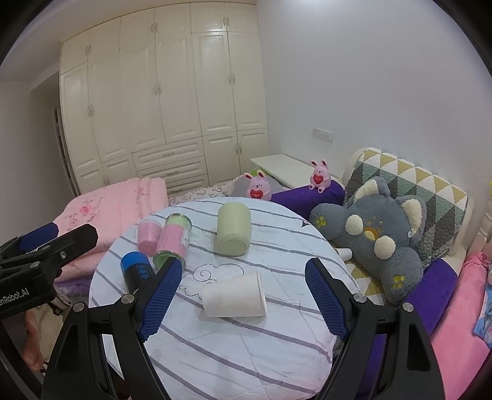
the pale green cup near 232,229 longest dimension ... 12.1cm
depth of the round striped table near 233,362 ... 19.2cm
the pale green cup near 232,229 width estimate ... 7.2cm
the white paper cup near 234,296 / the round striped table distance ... 9.7cm
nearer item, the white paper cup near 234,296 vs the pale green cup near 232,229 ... the white paper cup
